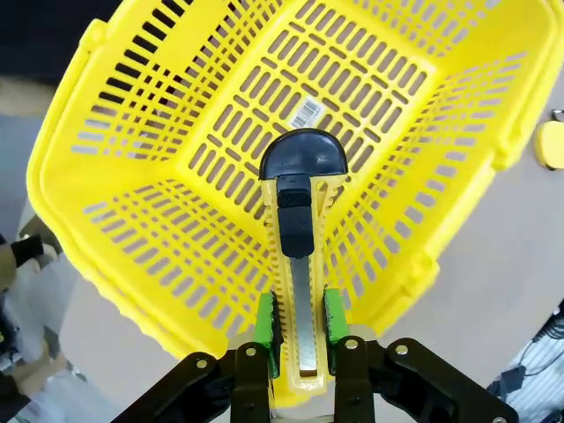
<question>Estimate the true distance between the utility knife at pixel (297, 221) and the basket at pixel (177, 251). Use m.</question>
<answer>0.159 metres or so.</answer>
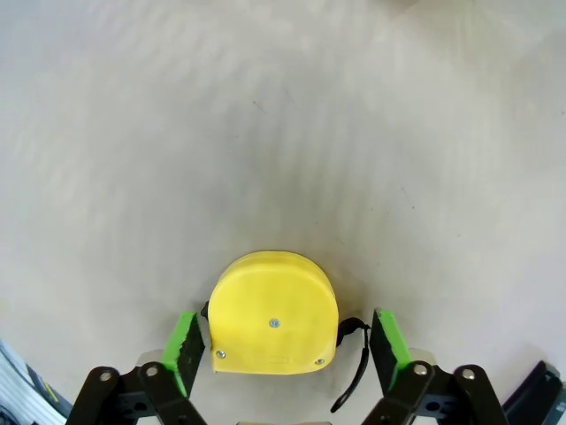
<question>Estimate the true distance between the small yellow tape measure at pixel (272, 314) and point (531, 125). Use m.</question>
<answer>0.165 metres or so.</answer>
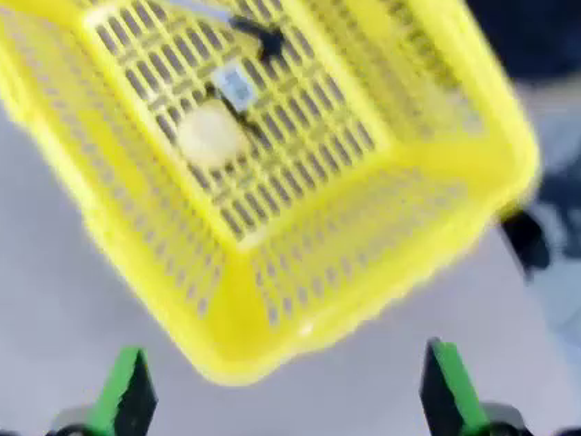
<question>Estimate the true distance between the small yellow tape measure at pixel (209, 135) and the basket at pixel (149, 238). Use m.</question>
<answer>0.144 metres or so.</answer>
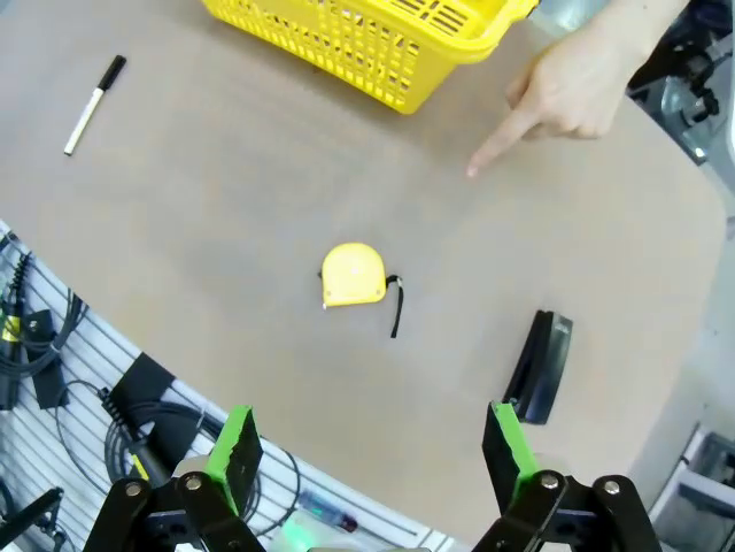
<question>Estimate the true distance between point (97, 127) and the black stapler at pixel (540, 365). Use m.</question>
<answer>0.552 metres or so.</answer>
